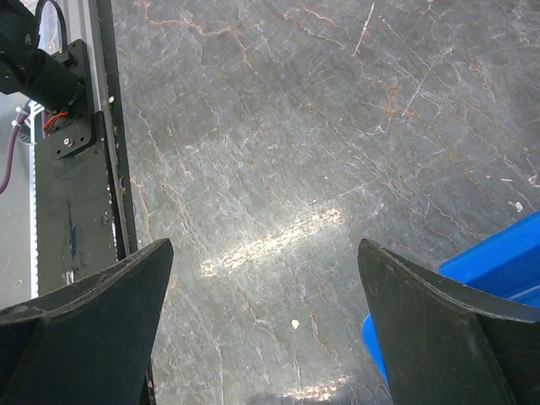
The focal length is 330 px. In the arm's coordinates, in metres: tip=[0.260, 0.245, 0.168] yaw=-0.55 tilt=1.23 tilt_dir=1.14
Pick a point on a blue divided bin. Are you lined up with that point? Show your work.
Blue divided bin: at (499, 266)
Going straight down, the gripper lands at: (319, 284)
Error right in the picture ≈ 0.113 m
Error up in the picture ≈ -0.003 m
Picture right, in the arm's axes = (cos(yaw), sin(yaw)) = (cos(-0.55), sin(-0.55)) = (0.853, -0.523)
Picture up, in the arm's axes = (-sin(yaw), cos(yaw)) = (0.523, 0.853)
Move = error right * picture right + error up * picture up = 0.113 * (0.853, -0.523) + (-0.003) * (0.523, 0.853) = (0.095, -0.062) m
Goal = tip + move = (0.260, 0.245) + (0.095, -0.062) = (0.355, 0.183) m
Length of the move = sqrt(0.095^2 + (-0.062)^2) = 0.113 m
Lined up (within 0.02 m)? 0.113 >= 0.02, so no
